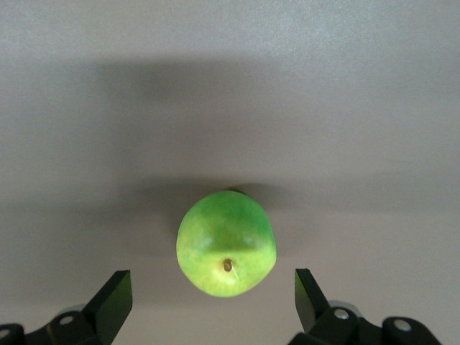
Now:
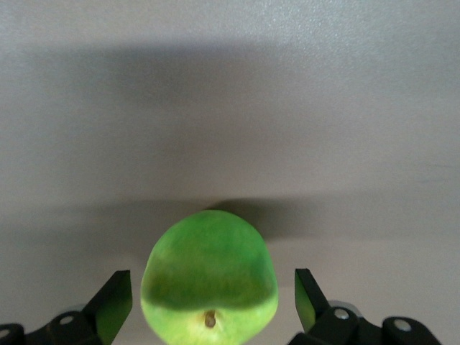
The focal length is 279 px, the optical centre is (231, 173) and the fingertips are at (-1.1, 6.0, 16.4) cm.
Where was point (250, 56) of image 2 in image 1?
[250, 66]
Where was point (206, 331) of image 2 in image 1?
[225, 274]
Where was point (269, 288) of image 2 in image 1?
[270, 244]
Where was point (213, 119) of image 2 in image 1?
[221, 116]
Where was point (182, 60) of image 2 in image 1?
[192, 70]
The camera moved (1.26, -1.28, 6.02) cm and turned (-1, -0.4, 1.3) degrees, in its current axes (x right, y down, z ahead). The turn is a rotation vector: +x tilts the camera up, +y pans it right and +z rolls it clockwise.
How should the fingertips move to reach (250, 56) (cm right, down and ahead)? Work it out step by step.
Same point in image 1: (250, 66)
Lens distortion: small
With the camera's turn undone = (250, 66) rotated by (1, 0.4, -1.3) degrees = (250, 60)
Shift in y = 60 - 56 = 4 px, too small to triangulate
Estimated depth ~ 15.3 cm
Right of the camera = (x - centre x) * depth / focal length = (250 - 231) * 15.3 / 279 = 1.0 cm
Down from the camera = (y - centre y) * depth / focal length = (56 - 173) * 15.3 / 279 = -6.4 cm
From the fingertips = (right, down, depth) - fingertips = (1.0, -6.4, 15.3) - (-1.1, 6.0, 16.4) = (2.1, -12.4, -1.1) cm
Between the fingers? no
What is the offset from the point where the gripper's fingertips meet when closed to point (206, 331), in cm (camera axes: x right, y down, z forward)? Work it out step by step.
Same point in image 1: (225, 274)
Lens distortion: small
With the camera's turn undone = (225, 274) rotated by (1, 0.4, -1.3) degrees = (229, 269)
Shift in y = 269 - 331 = -62 px
Pixels from centre = 269 - 173 = 96 px
Depth = (focal length * move down - pixels from centre * move ahead) / shift = (279 * (-1.28) - 96 * 6.02) / (-62) = (-357.12 - 577.92) / (-62) = -935.04 / (-62) = 15.1 cm
Right of the camera = (x - centre x) * depth / focal length = (206 - 231) * 15.1 / 279 = -1.4 cm
Down from the camera = (y - centre y) * depth / focal length = (331 - 173) * 15.1 / 279 = 8.6 cm
From the fingertips = (right, down, depth) - fingertips = (-1.4, 8.6, 15.1) - (-1.1, 6.0, 16.4) = (-0.3, 2.6, -1.3) cm
Between the fingers? no
